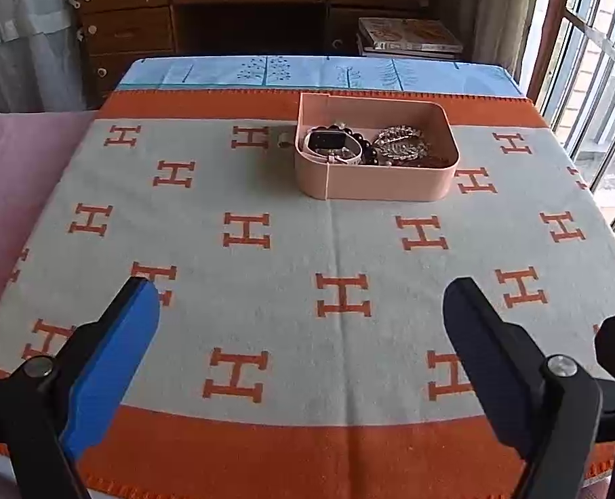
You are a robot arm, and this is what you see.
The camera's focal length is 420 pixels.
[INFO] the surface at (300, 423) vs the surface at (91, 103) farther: The surface at (91, 103).
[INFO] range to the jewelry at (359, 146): 45.0 cm.
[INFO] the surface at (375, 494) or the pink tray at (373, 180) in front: The surface at (375, 494).
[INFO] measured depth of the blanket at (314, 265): 38.5 cm.
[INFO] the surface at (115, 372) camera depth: 8.9 cm.
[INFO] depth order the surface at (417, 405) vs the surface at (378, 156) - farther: The surface at (378, 156).
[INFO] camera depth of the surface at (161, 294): 35.8 cm.
